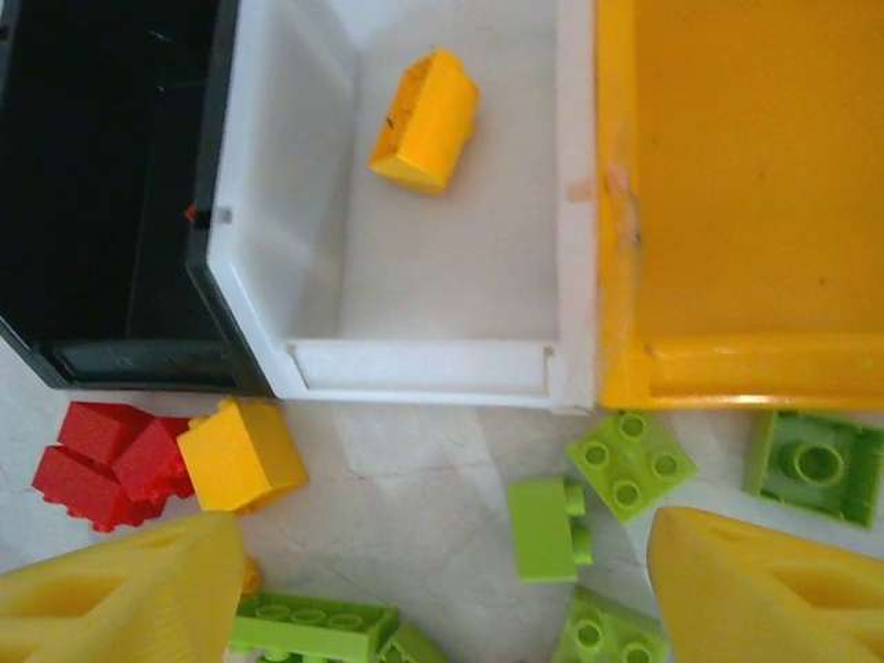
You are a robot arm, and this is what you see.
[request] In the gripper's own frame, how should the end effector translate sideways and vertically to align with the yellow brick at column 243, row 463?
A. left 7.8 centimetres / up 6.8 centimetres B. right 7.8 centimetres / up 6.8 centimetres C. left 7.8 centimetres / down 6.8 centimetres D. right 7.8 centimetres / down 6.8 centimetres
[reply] C.
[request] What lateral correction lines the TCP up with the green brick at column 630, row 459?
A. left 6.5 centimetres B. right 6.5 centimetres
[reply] B.
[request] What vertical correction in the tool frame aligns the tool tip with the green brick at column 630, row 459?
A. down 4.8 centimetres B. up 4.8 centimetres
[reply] A.
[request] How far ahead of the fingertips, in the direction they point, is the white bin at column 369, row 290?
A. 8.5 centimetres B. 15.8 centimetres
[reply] B.
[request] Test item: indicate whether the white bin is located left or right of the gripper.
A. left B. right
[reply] A.
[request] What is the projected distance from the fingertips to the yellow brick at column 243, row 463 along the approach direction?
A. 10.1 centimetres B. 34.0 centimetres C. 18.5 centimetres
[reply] A.
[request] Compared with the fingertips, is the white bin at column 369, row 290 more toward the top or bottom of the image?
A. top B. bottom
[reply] A.
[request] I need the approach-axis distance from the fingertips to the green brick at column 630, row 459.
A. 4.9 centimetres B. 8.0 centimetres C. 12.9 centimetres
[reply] B.
